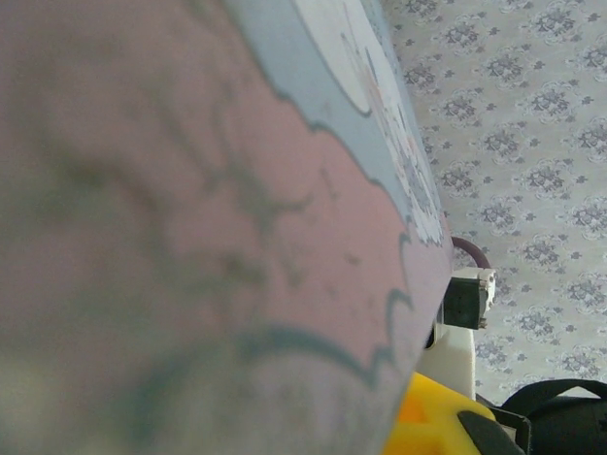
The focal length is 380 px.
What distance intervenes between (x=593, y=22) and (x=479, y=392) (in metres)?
0.599

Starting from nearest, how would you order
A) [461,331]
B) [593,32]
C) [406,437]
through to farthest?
[406,437] < [461,331] < [593,32]

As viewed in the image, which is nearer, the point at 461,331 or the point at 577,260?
the point at 461,331

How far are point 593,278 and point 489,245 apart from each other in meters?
0.153

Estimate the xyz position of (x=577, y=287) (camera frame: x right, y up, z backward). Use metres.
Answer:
(0.423, -0.093, -0.574)

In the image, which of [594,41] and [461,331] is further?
[594,41]

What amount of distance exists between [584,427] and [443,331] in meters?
0.098

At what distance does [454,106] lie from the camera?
0.620 m

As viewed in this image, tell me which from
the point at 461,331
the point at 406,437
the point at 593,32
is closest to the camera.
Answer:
the point at 406,437

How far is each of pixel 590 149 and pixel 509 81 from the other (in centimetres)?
15.6

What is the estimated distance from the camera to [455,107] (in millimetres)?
619

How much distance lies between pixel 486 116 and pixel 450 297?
20.60 inches

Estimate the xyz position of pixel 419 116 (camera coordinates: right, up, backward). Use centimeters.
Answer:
(19.6, 18.8, -64.2)

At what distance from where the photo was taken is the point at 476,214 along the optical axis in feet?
2.039

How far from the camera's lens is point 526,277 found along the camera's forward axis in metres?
0.600

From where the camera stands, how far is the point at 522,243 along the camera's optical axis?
0.599 metres

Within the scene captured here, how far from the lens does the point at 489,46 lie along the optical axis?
0.591 meters

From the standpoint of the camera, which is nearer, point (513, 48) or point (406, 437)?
point (406, 437)

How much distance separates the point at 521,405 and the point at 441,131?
50.3cm

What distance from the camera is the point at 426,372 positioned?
0.623ft

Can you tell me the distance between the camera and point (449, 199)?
2.085 ft

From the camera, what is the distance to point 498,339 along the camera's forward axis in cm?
62.3

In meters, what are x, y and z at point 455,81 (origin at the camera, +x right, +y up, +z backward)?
(0.248, 0.238, -0.616)
